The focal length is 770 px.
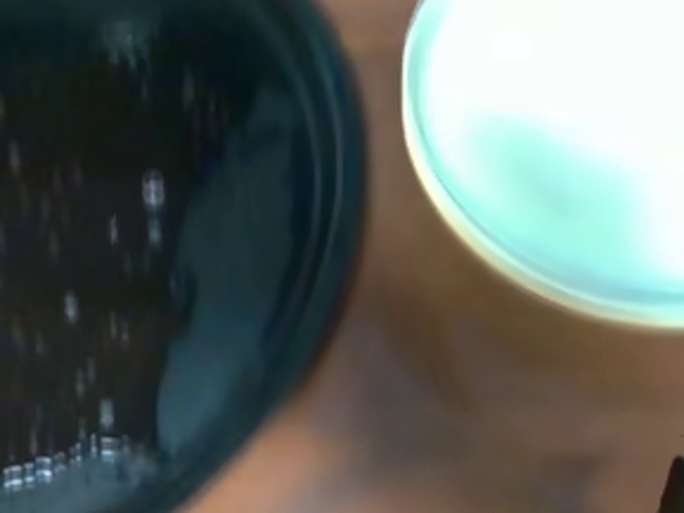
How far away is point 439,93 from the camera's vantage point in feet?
1.079

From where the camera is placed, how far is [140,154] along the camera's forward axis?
12.81 inches

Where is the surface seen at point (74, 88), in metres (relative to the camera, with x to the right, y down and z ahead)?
(-0.122, -0.077, 0.338)

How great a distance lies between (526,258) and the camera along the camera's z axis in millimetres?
301

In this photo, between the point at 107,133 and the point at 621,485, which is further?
the point at 107,133

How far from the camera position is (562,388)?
0.291 metres

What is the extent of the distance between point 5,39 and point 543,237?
259 millimetres

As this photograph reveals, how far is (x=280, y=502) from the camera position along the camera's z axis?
27.3 cm

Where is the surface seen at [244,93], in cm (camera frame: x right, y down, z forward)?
(-4.4, -7.2, 33.7)

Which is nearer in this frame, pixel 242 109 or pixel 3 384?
pixel 3 384

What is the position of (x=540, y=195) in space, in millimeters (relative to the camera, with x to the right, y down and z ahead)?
(79, -25, 318)

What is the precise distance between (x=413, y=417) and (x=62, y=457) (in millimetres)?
130

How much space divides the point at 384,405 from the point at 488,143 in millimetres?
119

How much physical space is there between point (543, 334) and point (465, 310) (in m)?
0.030

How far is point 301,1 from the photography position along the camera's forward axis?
0.340 meters

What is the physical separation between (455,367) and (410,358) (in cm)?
1.7

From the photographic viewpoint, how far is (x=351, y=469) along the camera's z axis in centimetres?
27.9

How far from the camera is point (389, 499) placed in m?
0.275

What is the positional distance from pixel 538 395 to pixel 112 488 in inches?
6.25

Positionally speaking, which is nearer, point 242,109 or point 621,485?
point 621,485

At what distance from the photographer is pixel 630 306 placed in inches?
11.45
